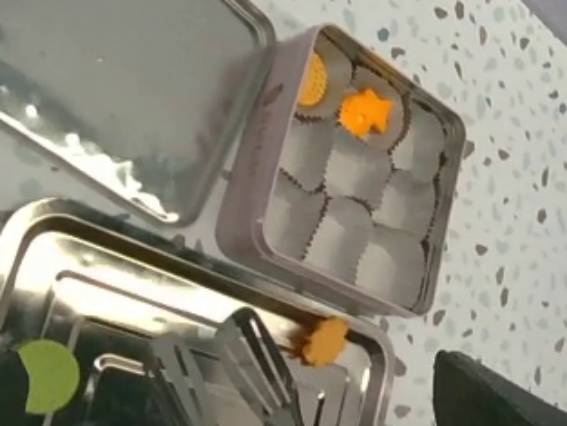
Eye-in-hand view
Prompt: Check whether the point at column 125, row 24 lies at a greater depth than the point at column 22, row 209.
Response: Yes

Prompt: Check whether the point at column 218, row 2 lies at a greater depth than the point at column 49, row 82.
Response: Yes

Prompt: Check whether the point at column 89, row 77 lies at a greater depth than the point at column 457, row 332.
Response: No

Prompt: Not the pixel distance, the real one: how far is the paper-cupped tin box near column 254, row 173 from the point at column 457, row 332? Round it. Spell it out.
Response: Twenty-nine centimetres

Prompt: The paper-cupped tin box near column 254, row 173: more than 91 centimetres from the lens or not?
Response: No

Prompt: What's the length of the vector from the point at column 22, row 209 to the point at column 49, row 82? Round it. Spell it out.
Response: Eight centimetres

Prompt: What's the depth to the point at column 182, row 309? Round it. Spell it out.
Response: Forty-nine centimetres

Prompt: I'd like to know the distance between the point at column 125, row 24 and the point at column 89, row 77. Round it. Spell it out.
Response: Five centimetres

